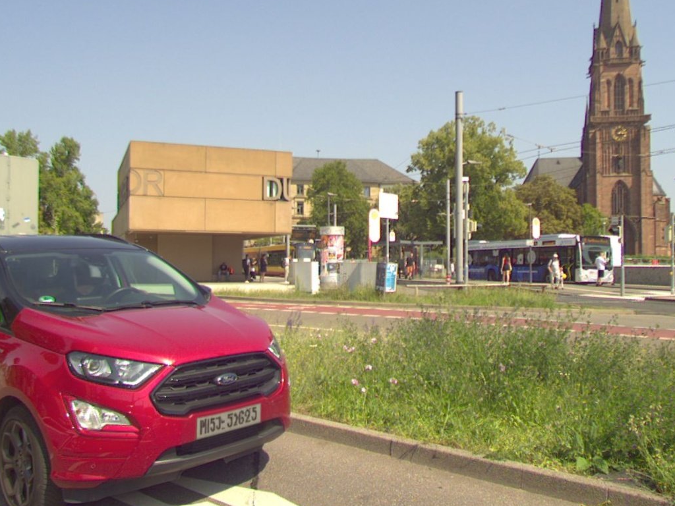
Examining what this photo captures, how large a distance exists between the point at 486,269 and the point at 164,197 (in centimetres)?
2223

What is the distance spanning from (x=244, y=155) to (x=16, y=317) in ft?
112

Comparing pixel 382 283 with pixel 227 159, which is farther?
pixel 227 159

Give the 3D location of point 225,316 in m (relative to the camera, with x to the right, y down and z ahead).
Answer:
(-0.76, 0.42, 4.47)

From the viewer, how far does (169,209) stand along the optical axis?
35.7 meters

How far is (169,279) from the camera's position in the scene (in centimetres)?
509

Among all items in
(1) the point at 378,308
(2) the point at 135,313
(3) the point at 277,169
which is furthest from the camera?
(3) the point at 277,169

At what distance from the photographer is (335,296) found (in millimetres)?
21031

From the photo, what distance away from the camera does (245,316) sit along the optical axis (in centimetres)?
433

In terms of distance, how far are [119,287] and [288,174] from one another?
1295 inches

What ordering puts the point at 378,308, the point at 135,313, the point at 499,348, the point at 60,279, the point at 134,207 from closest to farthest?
the point at 135,313, the point at 60,279, the point at 499,348, the point at 378,308, the point at 134,207

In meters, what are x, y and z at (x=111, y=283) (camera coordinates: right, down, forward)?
(-1.98, 0.26, 5.75)

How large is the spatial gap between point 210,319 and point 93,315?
0.71 metres

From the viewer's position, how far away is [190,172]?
119 ft

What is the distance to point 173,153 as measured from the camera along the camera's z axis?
35840mm

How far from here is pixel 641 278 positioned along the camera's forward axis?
149 ft

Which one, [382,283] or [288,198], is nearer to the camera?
[382,283]

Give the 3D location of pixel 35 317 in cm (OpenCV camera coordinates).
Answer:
(-172, 36, 374)

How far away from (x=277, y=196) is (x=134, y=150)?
819 cm

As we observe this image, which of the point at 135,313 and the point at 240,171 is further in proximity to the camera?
the point at 240,171

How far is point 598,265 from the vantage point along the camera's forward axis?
116ft

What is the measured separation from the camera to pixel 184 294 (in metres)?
5.10

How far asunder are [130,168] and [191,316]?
108ft
